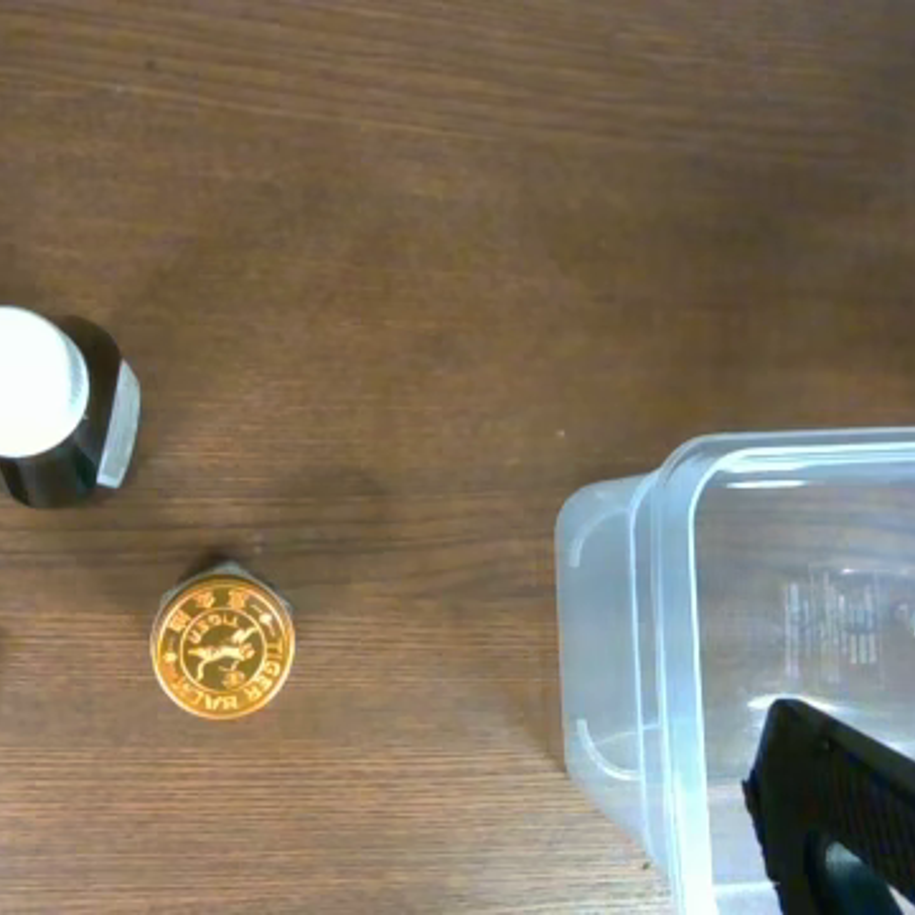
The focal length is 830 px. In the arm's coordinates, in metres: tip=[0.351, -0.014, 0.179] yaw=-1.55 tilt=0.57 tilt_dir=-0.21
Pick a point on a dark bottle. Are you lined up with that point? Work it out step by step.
Dark bottle: at (31, 379)
Spot straight below the gripper: (284, 627)
Error right in the image ≈ -0.057 m
Error up in the image ≈ 0.056 m
Image right, in the arm's axes = (cos(yaw), sin(yaw)) = (cos(-1.55), sin(-1.55)) = (0.021, -1.000)
Image up, in the arm's axes = (-sin(yaw), cos(yaw)) = (1.000, 0.021)
Move = error right * image right + error up * image up = -0.057 * (0.021, -1.000) + 0.056 * (1.000, 0.021) = (0.055, 0.058) m
Goal = tip + move = (0.351, -0.014) + (0.055, 0.058) = (0.406, 0.044) m
Length of the move = sqrt(0.055^2 + 0.058^2) = 0.080 m
Lined up (within 0.02 m)? 0.080 >= 0.02, so no
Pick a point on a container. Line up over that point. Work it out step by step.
Container: at (850, 570)
Spot straight below the gripper: (284, 627)
Error right in the image ≈ 0.222 m
Error up in the image ≈ 0.015 m
Image right, in the arm's axes = (cos(yaw), sin(yaw)) = (cos(-1.55), sin(-1.55)) = (0.021, -1.000)
Image up, in the arm's axes = (-sin(yaw), cos(yaw)) = (1.000, 0.021)
Move = error right * image right + error up * image up = 0.222 * (0.021, -1.000) + 0.015 * (1.000, 0.021) = (0.020, -0.222) m
Goal = tip + move = (0.351, -0.014) + (0.020, -0.222) = (0.371, -0.236) m
Length of the move = sqrt(0.020^2 + (-0.222)^2) = 0.223 m
Already lined up (within 0.02 m)? 0.223 >= 0.02, so no
